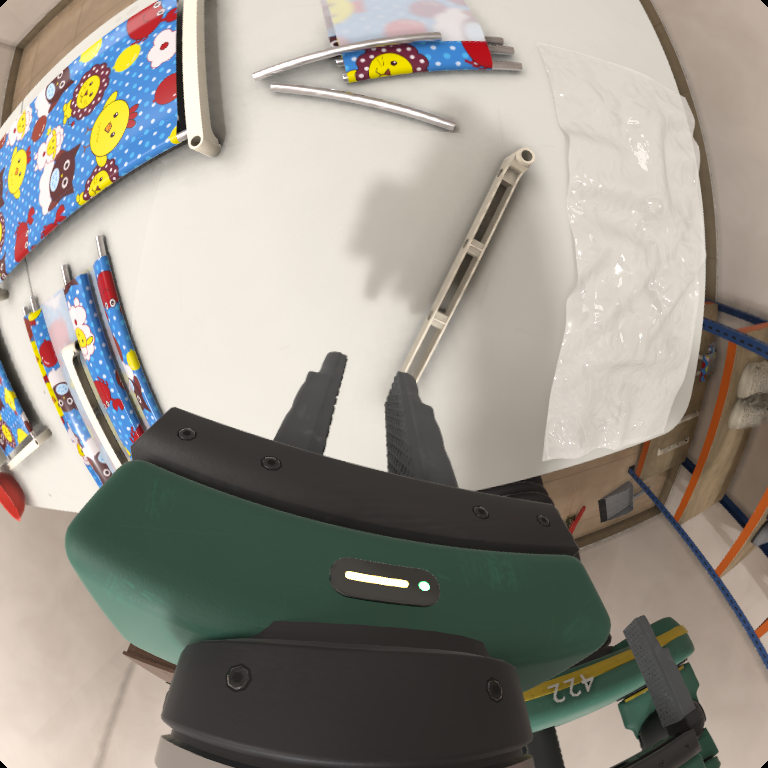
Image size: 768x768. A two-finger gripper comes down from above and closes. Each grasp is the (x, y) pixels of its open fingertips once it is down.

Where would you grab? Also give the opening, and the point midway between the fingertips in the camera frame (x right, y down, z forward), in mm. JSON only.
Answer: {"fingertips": [[444, 253], [483, 273]], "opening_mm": 39, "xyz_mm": [69, -104, 260]}

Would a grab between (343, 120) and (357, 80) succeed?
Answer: No

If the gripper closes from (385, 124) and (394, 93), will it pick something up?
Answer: Yes

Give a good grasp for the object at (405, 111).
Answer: [[355, 115], [366, 88]]

